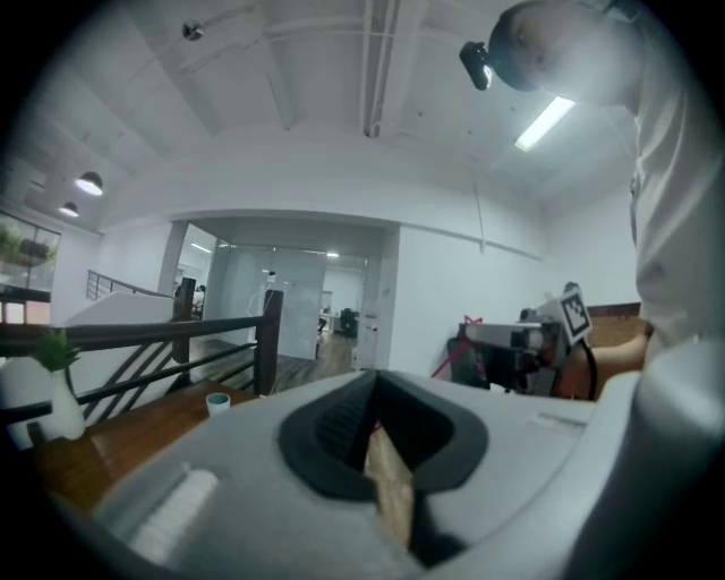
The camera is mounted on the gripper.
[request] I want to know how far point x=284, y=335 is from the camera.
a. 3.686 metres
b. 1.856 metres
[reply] a. 3.686 metres
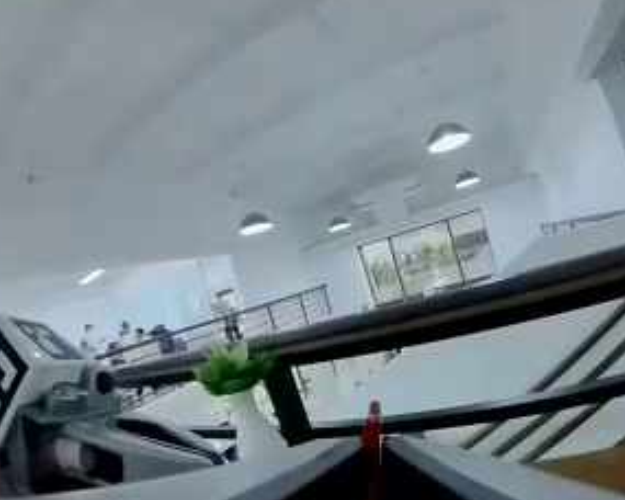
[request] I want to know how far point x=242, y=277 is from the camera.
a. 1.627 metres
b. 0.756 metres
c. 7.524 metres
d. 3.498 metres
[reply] c. 7.524 metres
